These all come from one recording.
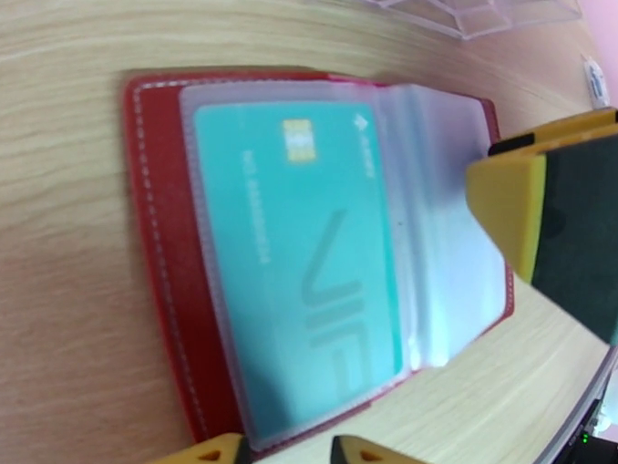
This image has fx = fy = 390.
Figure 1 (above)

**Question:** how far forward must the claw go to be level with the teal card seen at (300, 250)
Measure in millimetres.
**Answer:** 30 mm

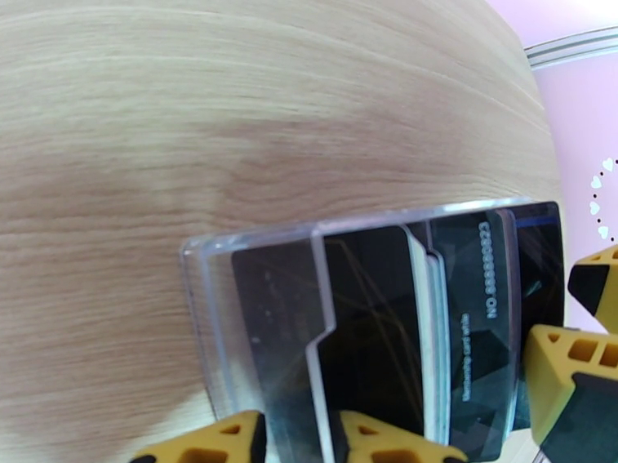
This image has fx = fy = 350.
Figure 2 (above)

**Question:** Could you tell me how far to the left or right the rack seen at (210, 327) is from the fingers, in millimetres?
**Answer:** 29 mm left

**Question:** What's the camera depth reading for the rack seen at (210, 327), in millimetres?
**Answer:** 104 mm

